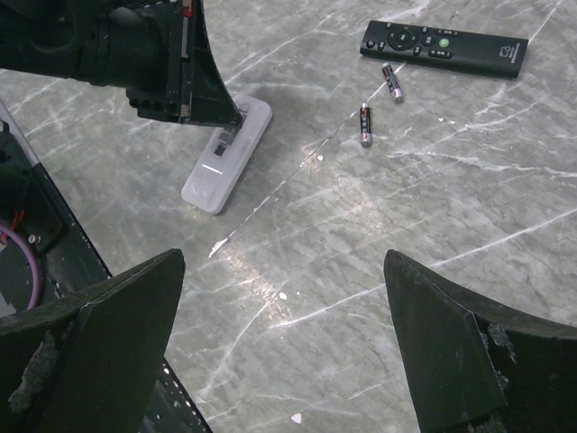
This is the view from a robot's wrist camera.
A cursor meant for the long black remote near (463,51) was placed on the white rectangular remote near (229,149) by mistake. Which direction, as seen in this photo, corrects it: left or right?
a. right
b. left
a.
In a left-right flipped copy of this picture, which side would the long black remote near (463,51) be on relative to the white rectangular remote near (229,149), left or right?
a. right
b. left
b.
